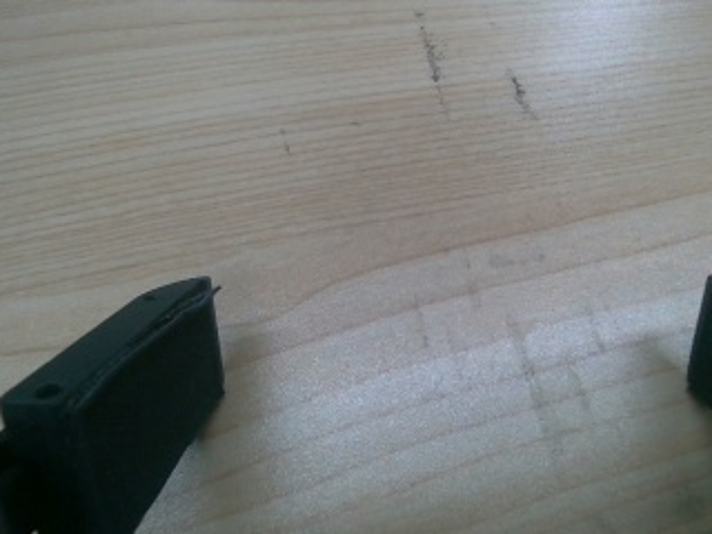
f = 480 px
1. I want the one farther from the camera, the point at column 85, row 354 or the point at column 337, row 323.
the point at column 337, row 323
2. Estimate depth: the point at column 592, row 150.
approximately 11.9 cm
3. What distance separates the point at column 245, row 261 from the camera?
approximately 11.5 cm
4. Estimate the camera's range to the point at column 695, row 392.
approximately 9.2 cm
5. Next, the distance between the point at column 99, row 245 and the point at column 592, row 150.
approximately 12.4 cm
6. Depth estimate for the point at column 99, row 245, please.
approximately 12.0 cm
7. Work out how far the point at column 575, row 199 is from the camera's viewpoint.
approximately 11.4 cm
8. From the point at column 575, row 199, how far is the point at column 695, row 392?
approximately 5.0 cm
